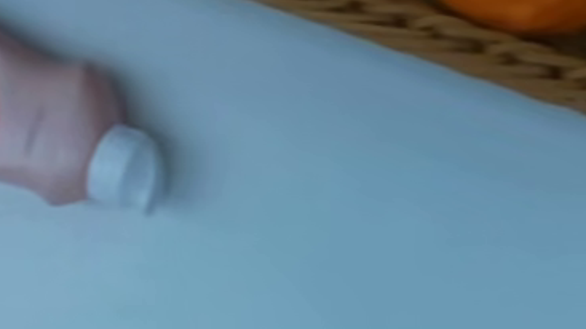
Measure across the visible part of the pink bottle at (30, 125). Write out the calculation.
Real size ≈ 4.9 cm
Opposite edges: (10, 185), (56, 55)
Size in the image = sqrt((56 - 10)^2 + (185 - 55)^2) = 138 px
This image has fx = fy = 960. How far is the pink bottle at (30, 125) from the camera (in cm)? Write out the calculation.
Distance = focal length * real size / size in the image = 960 * 4.9 / 138 = 34.1 cm
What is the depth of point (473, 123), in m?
0.36
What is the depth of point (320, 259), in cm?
36.2
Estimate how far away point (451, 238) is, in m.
0.36
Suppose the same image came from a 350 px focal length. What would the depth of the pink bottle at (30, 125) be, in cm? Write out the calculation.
Distance = focal length * real size / size in the image = 350 * 4.9 / 138 = 12.4 cm
